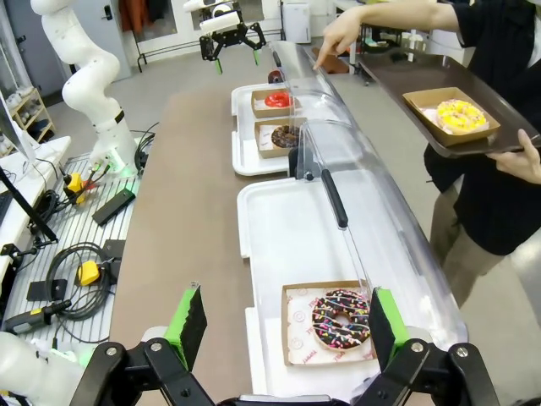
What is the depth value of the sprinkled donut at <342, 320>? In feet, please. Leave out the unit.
1.4
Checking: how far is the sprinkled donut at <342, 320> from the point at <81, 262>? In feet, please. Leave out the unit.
2.4
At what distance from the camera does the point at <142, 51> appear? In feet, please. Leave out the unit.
12.0
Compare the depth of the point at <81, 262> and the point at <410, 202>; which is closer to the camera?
point at <81, 262>
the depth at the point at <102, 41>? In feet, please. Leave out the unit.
9.9
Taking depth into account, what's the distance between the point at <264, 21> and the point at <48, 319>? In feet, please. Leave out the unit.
13.6
